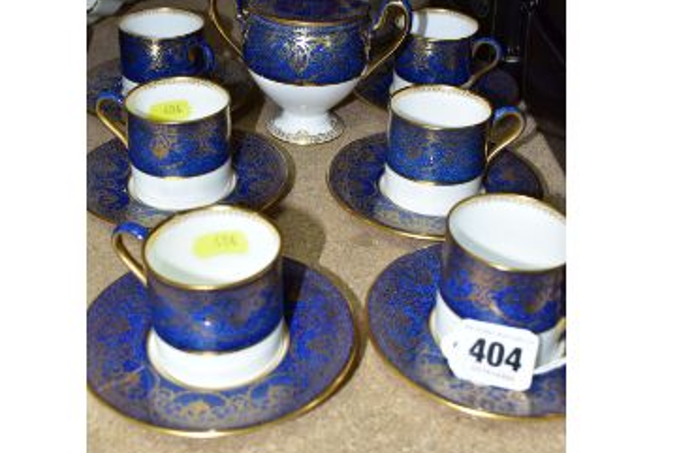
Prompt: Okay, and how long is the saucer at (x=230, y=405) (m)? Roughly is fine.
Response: 0.13 m

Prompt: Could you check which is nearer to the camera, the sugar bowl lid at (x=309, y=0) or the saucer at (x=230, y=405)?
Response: The saucer

